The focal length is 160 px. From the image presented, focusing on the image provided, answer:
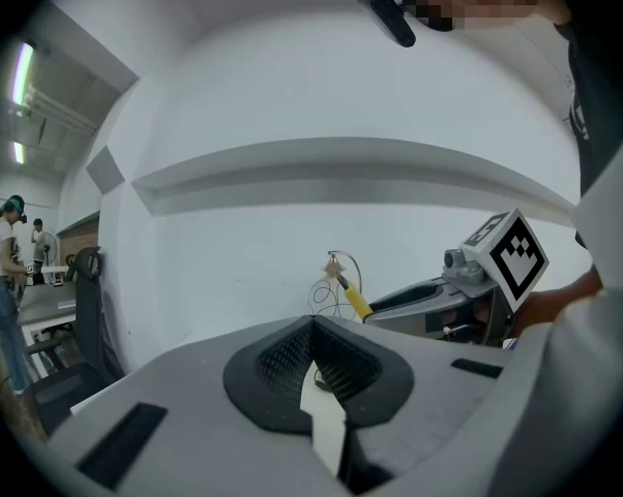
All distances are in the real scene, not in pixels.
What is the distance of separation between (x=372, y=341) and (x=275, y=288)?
0.536 metres

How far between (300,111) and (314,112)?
4.3cm

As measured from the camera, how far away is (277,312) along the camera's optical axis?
0.571 m

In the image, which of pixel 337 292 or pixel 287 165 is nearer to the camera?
pixel 337 292

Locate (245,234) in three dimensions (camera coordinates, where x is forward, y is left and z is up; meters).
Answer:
(0.579, 0.256, 0.055)

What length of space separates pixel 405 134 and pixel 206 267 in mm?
877

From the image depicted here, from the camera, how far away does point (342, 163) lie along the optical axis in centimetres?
53.5

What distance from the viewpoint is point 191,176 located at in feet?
1.822

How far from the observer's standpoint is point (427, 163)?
462 mm

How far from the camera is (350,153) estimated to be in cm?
46.1

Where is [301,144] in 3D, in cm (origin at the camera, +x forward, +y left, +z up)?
(41.2, 3.0, 31.4)

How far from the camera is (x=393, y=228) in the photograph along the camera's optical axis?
1.736 ft

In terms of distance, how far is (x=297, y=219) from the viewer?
0.559 m

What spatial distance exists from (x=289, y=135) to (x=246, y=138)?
13.8cm

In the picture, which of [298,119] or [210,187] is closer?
[298,119]

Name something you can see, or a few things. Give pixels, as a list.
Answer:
- knife (356, 300)

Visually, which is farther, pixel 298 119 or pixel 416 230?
pixel 416 230

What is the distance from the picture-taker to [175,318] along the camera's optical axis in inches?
24.72
